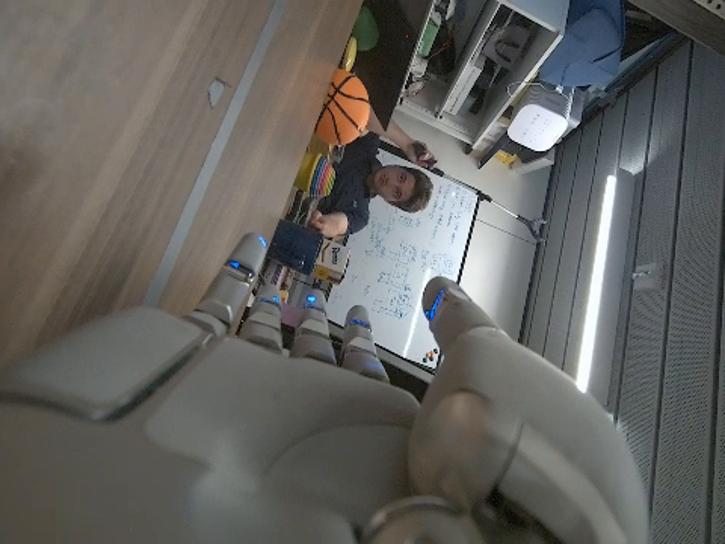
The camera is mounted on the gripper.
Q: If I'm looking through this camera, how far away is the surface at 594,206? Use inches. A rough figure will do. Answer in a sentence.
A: From the viewpoint of this photo, the surface at 594,206 is 80in away.
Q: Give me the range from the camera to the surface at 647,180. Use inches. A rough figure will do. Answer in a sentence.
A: The surface at 647,180 has a depth from the camera of 67in.
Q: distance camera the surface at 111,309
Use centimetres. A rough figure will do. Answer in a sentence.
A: In camera coordinates, the surface at 111,309 has a depth of 19cm.
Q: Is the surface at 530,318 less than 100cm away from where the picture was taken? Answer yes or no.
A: No
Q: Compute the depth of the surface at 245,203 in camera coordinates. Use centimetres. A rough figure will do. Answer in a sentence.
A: The surface at 245,203 has a depth from the camera of 34cm.
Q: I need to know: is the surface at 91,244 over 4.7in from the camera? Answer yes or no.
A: Yes
